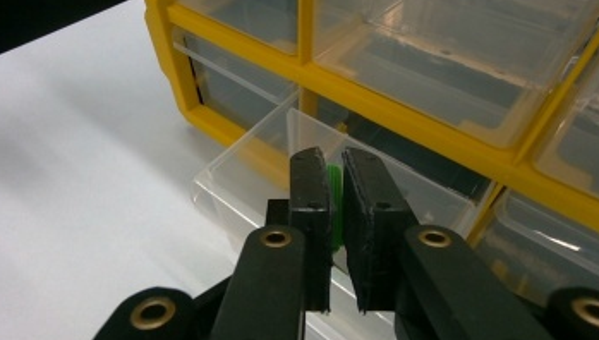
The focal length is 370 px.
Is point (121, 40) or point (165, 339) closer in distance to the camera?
point (165, 339)

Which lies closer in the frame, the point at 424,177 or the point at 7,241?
the point at 424,177

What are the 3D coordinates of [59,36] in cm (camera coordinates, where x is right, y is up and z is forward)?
(-29.7, 16.5, 45.2)

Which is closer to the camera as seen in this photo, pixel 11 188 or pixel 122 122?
pixel 11 188

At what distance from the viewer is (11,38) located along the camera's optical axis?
0.462m

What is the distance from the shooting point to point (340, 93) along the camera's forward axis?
203 millimetres

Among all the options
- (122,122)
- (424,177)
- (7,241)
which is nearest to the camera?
(424,177)

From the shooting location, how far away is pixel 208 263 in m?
0.264

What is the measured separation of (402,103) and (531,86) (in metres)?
0.059

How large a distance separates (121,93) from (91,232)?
0.165 meters

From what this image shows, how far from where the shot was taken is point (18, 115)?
0.362m

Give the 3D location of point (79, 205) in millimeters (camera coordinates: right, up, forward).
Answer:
(-175, -28, 296)

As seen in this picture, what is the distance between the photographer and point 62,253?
0.270m

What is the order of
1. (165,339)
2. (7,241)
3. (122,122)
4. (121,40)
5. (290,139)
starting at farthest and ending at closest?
(121,40) > (122,122) > (7,241) > (290,139) > (165,339)

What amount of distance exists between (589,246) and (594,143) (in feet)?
0.164

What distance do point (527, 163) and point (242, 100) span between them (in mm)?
196

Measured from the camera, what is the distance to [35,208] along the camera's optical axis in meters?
0.295

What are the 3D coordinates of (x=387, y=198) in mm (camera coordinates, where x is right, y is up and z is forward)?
(17, -5, 72)

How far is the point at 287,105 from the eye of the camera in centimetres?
21.8

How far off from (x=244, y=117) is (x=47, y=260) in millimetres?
176

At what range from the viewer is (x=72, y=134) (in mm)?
346

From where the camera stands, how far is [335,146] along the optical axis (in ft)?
0.684

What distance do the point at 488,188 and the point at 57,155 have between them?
1.122 ft
